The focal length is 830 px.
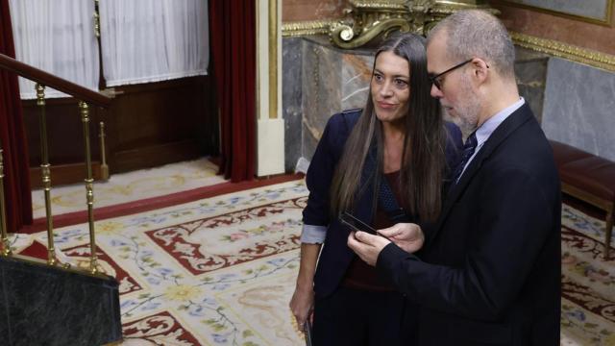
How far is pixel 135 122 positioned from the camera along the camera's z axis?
643 cm

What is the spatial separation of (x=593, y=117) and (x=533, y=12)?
36.6 inches

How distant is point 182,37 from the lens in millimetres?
6238

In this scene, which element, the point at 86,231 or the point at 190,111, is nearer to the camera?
the point at 86,231

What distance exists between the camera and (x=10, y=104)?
521cm

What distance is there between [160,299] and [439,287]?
2.78 m

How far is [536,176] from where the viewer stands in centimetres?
190

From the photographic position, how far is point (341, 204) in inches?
101

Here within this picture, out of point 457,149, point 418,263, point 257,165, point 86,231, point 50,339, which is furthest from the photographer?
point 257,165

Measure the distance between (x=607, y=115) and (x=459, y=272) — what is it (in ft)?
13.5

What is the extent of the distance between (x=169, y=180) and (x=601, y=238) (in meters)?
3.14

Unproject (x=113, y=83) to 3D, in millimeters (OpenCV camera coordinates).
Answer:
(-1402, -650, 6031)

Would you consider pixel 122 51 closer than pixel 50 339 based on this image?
No

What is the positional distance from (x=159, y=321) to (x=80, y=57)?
237 cm

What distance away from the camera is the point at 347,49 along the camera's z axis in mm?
5988

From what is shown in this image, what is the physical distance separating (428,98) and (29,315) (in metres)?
2.25

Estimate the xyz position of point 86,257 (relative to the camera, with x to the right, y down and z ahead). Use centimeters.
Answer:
(-133, 51, 501)

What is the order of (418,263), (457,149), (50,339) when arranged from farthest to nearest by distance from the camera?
(50,339) > (457,149) > (418,263)

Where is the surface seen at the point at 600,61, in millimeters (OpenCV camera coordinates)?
(1997, -764, 5688)

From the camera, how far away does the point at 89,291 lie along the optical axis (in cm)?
393

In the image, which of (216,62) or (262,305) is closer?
(262,305)

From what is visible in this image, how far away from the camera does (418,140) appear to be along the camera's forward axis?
8.33ft

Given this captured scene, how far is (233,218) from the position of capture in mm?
5609
